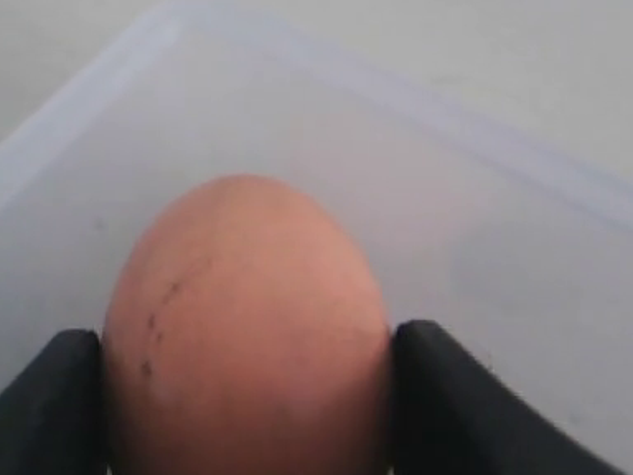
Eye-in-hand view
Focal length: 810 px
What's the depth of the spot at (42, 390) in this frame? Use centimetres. Approx. 9.6 centimetres
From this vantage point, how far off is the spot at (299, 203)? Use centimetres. Approx. 11.5 centimetres
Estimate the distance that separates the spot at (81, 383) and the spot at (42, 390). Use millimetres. Approx. 8 millimetres
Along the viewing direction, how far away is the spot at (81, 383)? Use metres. Approx. 0.103 metres
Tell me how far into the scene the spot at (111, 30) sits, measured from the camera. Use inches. Approx. 7.8 inches
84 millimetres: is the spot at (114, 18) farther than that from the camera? Yes
